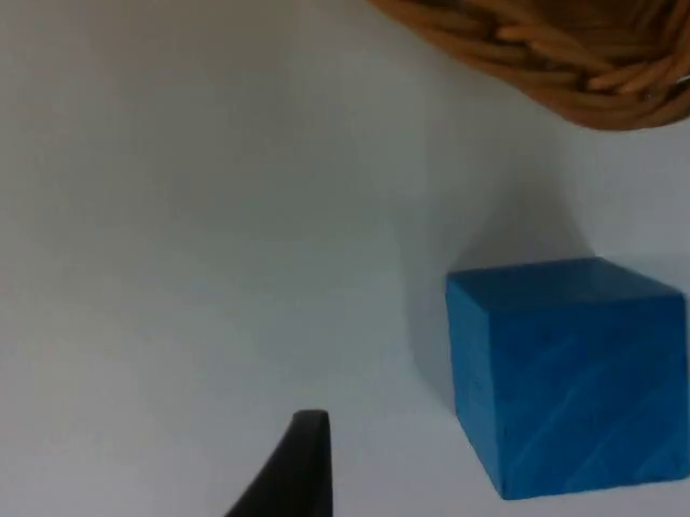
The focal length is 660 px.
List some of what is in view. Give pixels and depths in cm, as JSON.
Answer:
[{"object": "blue cube", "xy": [571, 372], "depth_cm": 15.5}]

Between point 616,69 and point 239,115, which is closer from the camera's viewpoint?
point 616,69

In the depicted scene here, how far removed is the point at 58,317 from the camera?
19.8 cm

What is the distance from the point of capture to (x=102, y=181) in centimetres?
19.1

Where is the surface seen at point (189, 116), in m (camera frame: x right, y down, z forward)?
(-0.045, -0.044, 0.188)

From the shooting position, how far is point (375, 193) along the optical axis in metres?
0.194

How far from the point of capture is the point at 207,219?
0.194m

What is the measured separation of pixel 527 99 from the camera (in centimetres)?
19.1

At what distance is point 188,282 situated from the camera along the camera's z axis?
197 mm

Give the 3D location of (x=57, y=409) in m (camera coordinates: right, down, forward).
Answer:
(-0.089, 0.043, 0.203)

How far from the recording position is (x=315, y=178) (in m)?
0.193

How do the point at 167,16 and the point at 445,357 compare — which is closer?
the point at 167,16

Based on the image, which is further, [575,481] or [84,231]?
[84,231]

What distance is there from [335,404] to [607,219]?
99mm

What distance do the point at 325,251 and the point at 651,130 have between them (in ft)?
0.331

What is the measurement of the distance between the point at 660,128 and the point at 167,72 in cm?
14.1

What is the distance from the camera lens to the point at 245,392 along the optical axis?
0.670 ft
